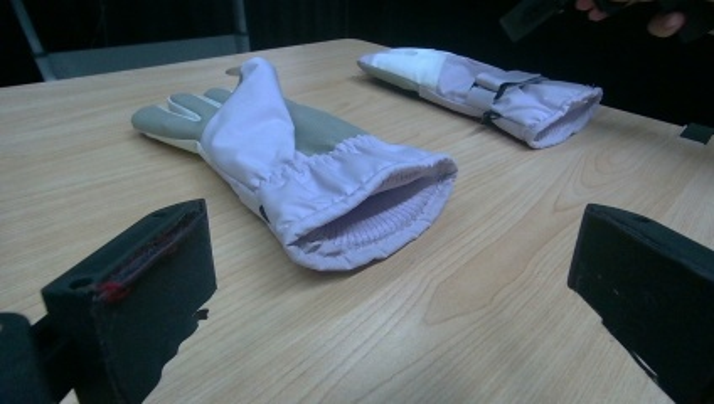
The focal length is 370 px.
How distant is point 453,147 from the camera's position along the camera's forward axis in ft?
0.982

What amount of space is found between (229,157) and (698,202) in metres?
0.302

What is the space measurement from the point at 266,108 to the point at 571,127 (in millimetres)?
263

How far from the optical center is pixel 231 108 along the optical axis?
0.796ft

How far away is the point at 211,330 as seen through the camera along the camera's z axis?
14.9 cm

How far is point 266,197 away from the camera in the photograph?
17.4 cm

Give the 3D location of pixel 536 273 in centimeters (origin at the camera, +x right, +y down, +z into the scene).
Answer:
(9.0, 3.6, 18.3)

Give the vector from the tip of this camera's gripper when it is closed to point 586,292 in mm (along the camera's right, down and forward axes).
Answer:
(44, 13, -29)

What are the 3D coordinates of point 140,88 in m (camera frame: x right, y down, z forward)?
(-0.234, -0.123, 0.392)

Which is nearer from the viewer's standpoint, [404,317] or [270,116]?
[404,317]

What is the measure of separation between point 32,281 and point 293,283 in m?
0.119

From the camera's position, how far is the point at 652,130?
341 mm

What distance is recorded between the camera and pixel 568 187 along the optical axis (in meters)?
0.252

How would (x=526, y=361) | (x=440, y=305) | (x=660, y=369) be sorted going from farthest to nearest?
(x=440, y=305) > (x=526, y=361) > (x=660, y=369)

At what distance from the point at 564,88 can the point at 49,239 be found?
391 millimetres

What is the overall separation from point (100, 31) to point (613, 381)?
1.664 metres

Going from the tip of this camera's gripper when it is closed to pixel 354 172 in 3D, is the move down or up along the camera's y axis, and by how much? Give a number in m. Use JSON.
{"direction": "up", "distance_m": 0.023}

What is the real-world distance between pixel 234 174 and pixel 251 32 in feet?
4.573

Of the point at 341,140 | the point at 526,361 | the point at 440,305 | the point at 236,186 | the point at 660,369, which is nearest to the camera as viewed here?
the point at 660,369

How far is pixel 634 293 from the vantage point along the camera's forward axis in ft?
0.235

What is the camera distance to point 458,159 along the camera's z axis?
0.923ft

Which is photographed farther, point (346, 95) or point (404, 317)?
point (346, 95)

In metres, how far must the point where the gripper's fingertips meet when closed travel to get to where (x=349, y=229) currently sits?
0.071

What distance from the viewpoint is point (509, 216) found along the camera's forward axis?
0.223m

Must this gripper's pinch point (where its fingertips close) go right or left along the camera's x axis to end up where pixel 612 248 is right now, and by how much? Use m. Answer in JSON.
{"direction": "right", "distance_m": 0.044}

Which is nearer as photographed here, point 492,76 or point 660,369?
point 660,369

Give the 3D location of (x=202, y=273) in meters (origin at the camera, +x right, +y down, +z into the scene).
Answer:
(-0.036, 0.017, 0.085)
